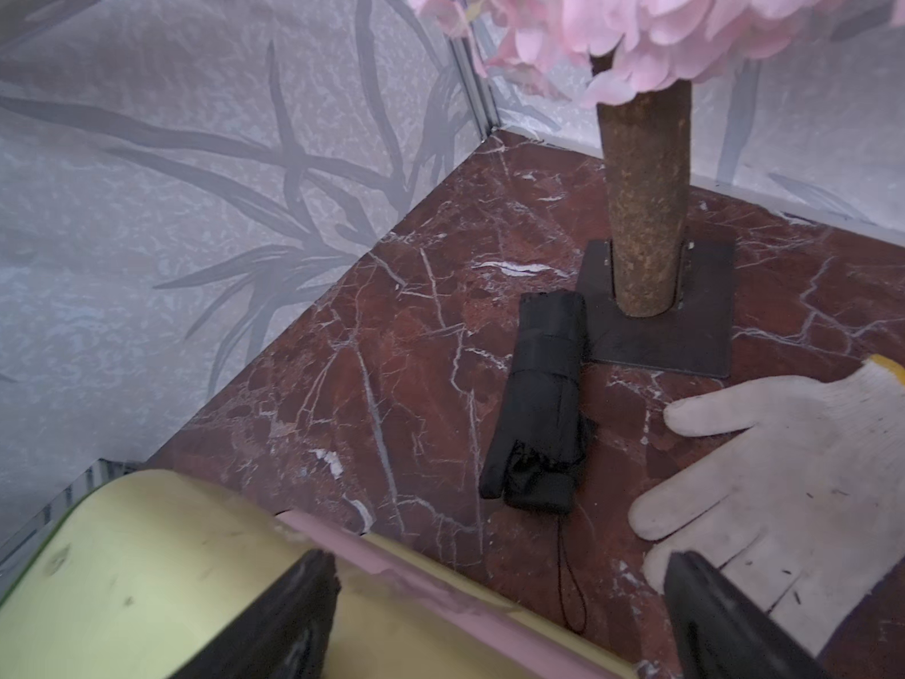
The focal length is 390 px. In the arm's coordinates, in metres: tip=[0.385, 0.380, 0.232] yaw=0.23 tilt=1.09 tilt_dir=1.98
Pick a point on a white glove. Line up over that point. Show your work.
White glove: pixel (806, 475)
Where the gripper would land: (599, 607)
Gap right in the image ≈ 0.150 m
Gap up in the image ≈ 0.071 m
Image right, in the arm's axes = (cos(yaw), sin(yaw)) = (cos(0.23), sin(0.23)) = (0.974, 0.228)
Image up, in the arm's axes = (-sin(yaw), cos(yaw)) = (-0.228, 0.974)
Move = gap right × image right + gap up × image up = 0.150 × (0.974, 0.228) + 0.071 × (-0.228, 0.974) = (0.130, 0.103) m
Goal = tip + move = (0.385, 0.380) + (0.130, 0.103) = (0.515, 0.483) m
Distance to move = √(0.130² + 0.103²) = 0.166 m
Lined up to begin with (within 0.02 m)? 0.166 ≥ 0.02, so no
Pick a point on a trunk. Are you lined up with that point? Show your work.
Trunk: pixel (647, 195)
Where the gripper would land: (599, 607)
Gap right in the image ≈ 0.074 m
Gap up in the image ≈ 0.207 m
Image right, in the arm's axes = (cos(yaw), sin(yaw)) = (cos(0.23), sin(0.23)) = (0.974, 0.228)
Image up, in the arm's axes = (-sin(yaw), cos(yaw)) = (-0.228, 0.974)
Move = gap right × image right + gap up × image up = 0.074 × (0.974, 0.228) + 0.207 × (-0.228, 0.974) = (0.025, 0.218) m
Goal = tip + move = (0.385, 0.380) + (0.025, 0.218) = (0.410, 0.598) m
Distance to move = √(0.025² + 0.218²) = 0.219 m
Lined up (within 0.02 m)? 0.219 ≥ 0.02, so no
